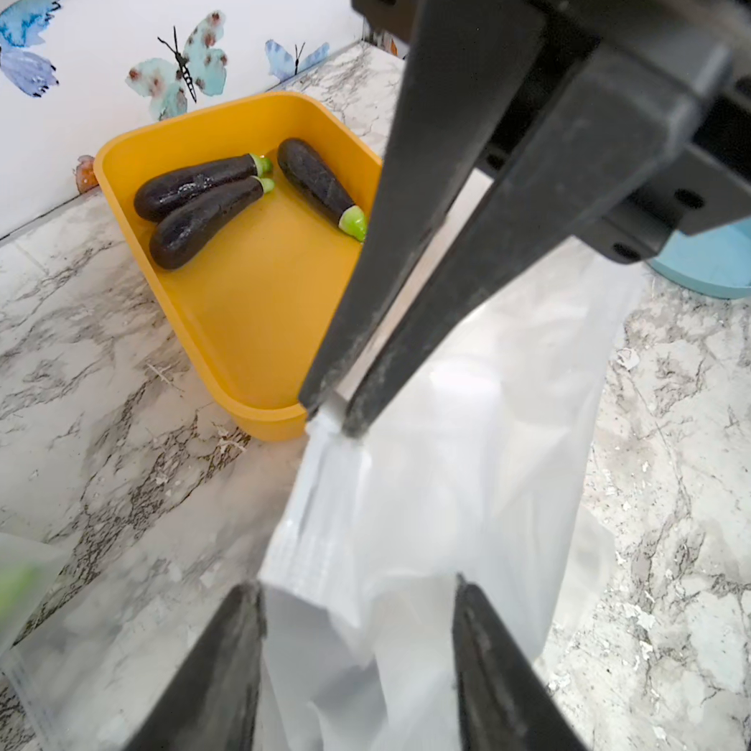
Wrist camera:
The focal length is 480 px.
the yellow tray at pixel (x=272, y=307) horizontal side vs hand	left
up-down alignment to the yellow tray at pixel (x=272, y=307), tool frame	down: 0.106 m
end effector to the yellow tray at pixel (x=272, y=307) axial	0.362 m
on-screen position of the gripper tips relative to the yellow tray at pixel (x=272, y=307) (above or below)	below
